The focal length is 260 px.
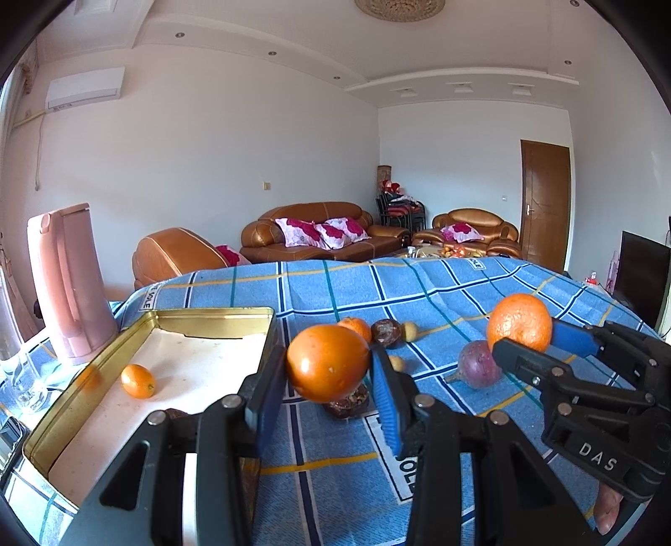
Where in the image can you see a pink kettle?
(69, 285)

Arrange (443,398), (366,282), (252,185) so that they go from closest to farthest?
(443,398) → (366,282) → (252,185)

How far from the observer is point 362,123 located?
3769mm

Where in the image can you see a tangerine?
[356, 327]

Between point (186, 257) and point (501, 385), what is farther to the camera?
point (186, 257)

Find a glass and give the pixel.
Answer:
(25,378)

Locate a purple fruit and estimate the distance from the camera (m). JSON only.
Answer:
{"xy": [478, 363], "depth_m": 0.207}

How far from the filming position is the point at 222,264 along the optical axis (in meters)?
1.191

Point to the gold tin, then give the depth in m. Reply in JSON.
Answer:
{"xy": [218, 315], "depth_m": 0.314}

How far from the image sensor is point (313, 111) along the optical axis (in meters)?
2.974

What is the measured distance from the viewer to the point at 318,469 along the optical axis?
15.4 centimetres

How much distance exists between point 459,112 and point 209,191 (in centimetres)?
404.3

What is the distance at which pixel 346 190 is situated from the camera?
378.9cm

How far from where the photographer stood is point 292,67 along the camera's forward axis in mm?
2475

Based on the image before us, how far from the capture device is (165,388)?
0.221 meters

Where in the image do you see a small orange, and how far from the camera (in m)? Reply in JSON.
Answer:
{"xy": [138, 380], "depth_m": 0.192}

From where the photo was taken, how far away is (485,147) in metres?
3.112

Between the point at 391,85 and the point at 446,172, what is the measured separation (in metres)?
1.705

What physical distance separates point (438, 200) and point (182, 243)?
392.8 centimetres

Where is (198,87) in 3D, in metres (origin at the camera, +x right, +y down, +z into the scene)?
(-1.338, -2.052, 1.791)

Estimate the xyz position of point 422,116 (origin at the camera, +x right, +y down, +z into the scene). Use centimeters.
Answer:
(165.5, -298.5, 356.2)

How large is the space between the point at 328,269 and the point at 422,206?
4.073m

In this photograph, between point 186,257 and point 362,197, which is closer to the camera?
point 186,257
